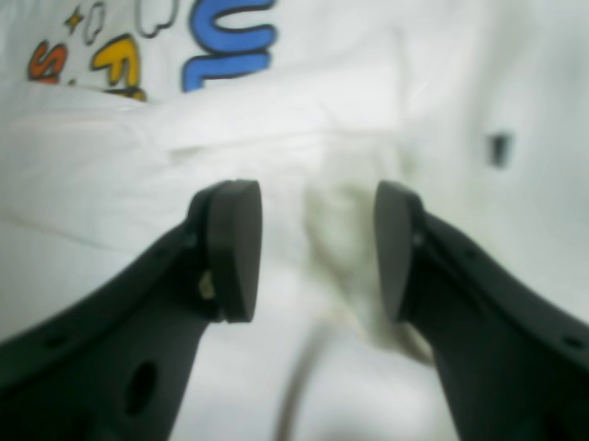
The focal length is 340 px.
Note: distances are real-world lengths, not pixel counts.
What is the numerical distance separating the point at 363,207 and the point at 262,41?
133 mm

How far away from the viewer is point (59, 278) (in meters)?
0.285

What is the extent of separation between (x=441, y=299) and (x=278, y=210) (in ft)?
0.432

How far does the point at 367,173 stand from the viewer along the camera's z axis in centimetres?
17.6

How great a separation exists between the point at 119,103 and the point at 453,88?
0.826 feet

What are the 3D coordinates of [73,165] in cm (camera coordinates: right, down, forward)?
(-18.6, -4.7, 29.7)

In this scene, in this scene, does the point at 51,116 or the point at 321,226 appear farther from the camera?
the point at 51,116

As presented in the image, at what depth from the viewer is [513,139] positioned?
0.147 m

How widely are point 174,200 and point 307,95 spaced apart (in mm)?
115

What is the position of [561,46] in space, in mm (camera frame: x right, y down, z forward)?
(121, -79, 143)

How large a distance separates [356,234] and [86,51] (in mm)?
307

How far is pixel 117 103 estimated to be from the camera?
282 mm

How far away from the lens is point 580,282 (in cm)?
12.8

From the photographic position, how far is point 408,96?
17.2 centimetres

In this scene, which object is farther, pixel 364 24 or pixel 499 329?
pixel 364 24

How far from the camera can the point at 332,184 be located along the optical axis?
0.185 metres

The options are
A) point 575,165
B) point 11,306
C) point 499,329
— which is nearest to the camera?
point 499,329

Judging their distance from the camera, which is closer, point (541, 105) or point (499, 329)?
point (499, 329)

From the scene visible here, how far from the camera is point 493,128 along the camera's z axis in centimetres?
15.1

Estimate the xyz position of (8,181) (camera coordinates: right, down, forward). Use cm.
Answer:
(-27.7, -3.8, 34.3)

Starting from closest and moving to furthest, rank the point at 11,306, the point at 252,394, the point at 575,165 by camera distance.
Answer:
the point at 575,165 < the point at 252,394 < the point at 11,306

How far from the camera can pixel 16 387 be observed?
45 millimetres

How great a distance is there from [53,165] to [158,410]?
31.2 cm
